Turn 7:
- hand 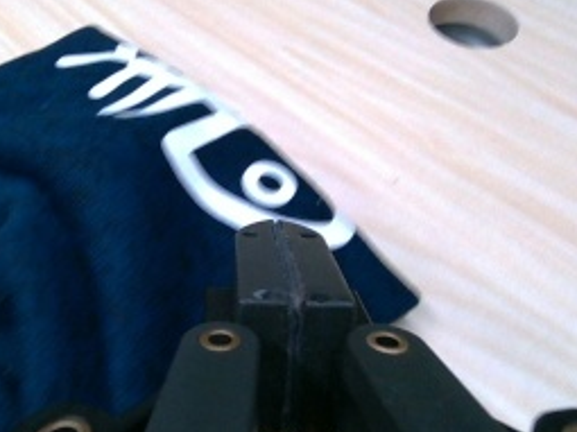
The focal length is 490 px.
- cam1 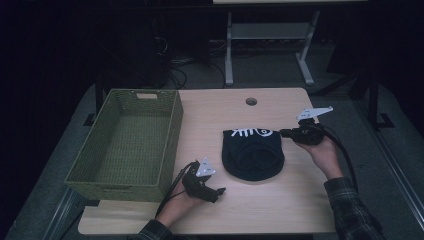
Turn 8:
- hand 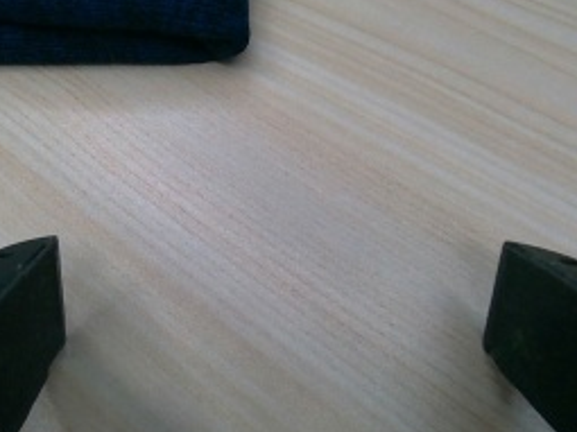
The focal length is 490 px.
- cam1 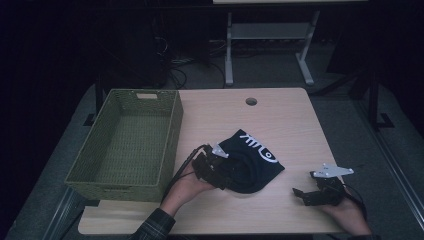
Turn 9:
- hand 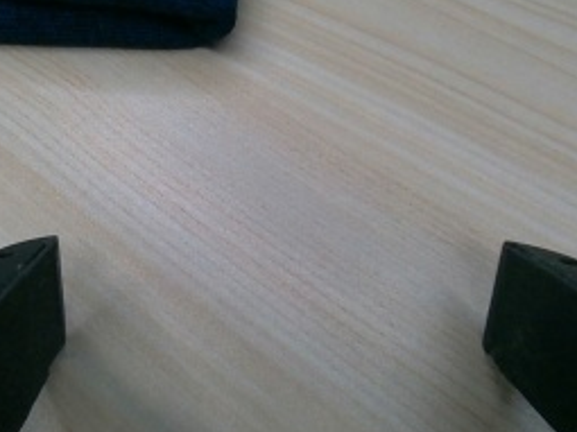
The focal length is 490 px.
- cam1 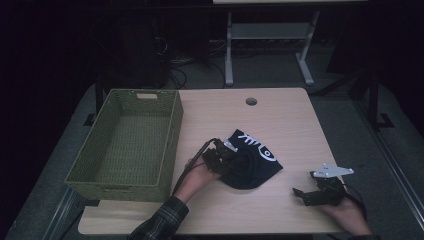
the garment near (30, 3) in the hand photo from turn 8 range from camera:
5 inches
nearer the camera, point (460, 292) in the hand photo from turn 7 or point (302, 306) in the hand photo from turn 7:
Point (302, 306) in the hand photo from turn 7
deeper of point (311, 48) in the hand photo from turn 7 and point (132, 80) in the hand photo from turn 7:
Point (311, 48) in the hand photo from turn 7
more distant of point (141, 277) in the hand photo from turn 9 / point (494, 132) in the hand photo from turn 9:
Point (494, 132) in the hand photo from turn 9
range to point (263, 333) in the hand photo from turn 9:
4 inches
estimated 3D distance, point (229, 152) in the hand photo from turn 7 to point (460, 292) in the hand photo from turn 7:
4 inches
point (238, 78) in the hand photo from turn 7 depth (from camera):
10 inches
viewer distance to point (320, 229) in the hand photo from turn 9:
5 inches
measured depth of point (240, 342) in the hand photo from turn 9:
4 inches
